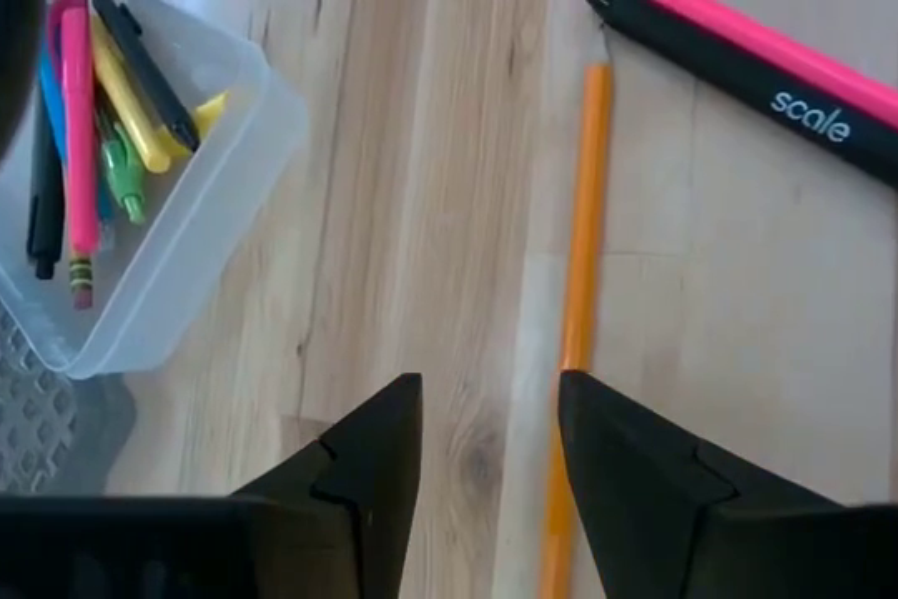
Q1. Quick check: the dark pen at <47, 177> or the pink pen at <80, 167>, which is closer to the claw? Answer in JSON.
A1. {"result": "pink pen"}

